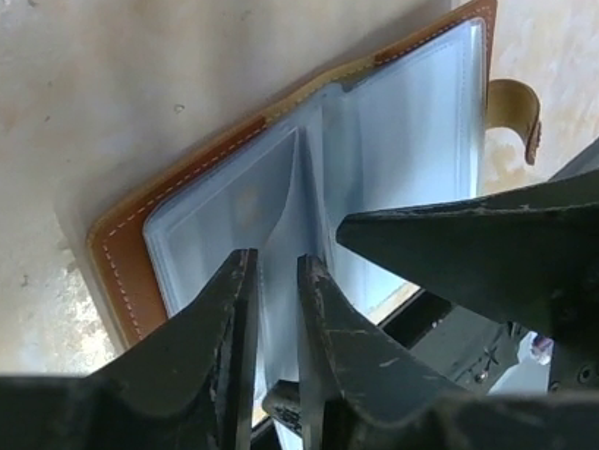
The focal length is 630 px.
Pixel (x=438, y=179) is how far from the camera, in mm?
233 mm
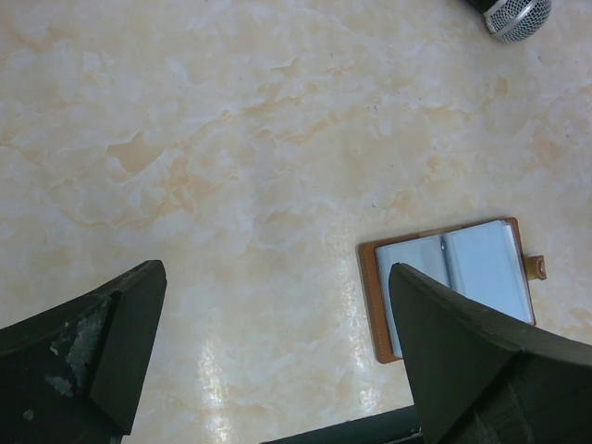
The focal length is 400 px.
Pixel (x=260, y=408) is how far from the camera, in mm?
318 mm
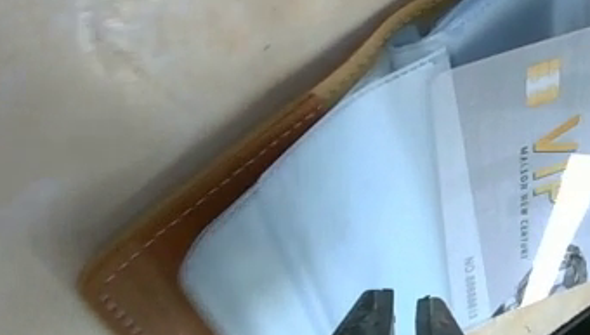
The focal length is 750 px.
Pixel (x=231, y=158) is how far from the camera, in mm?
148 mm
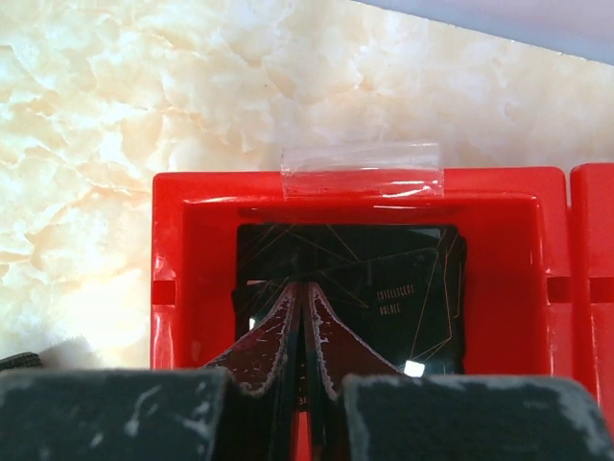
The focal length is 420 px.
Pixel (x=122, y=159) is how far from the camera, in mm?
205 mm
